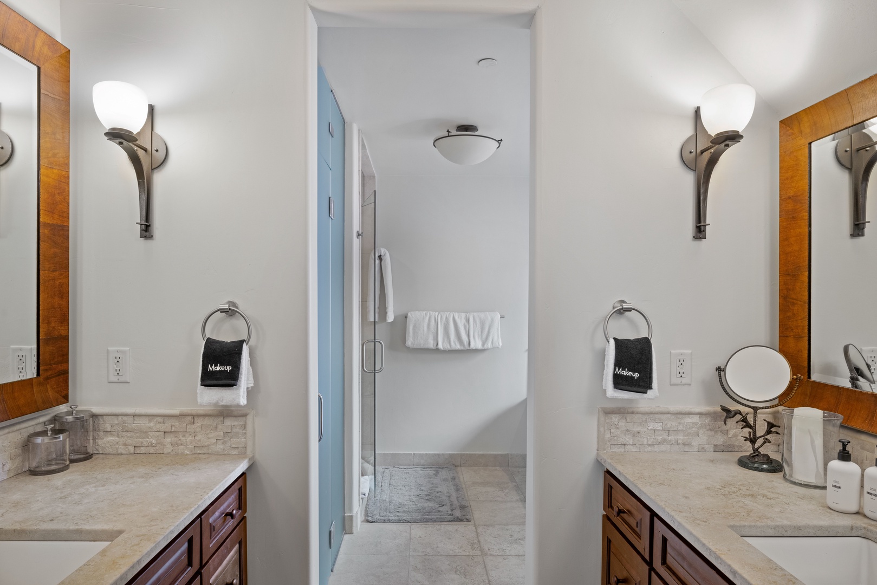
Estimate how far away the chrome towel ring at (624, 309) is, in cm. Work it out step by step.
Edges: (603, 327), (652, 327)
Real size ≈ 15.5 cm
Size in pixels = 652 - 603 = 49 px
Focal length ≈ 530 px
Depth = focal length * real size / size in pixels = 530 * 15.5 / 49 = 167.7 cm
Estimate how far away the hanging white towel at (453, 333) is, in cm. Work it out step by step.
Edges: (452, 311), (452, 349)
Real size ≈ 29.8 cm
Size in pixels = 349 - 311 = 38 px
Depth = focal length * real size / size in pixels = 530 * 29.8 / 38 = 415.6 cm
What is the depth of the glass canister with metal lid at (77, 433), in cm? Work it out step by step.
Edges: (73, 404), (73, 463)
Real size ≈ 17.6 cm
Size in pixels = 463 - 404 = 59 px
Depth = focal length * real size / size in pixels = 530 * 17.6 / 59 = 158.1 cm
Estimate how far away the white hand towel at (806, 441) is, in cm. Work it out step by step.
Edges: (806, 407), (808, 483)
Real size ≈ 20.3 cm
Size in pixels = sqrt((808 - 806)^2 + (483 - 407)^2) = 76 px
Depth = focal length * real size / size in pixels = 530 * 20.3 / 76 = 141.6 cm
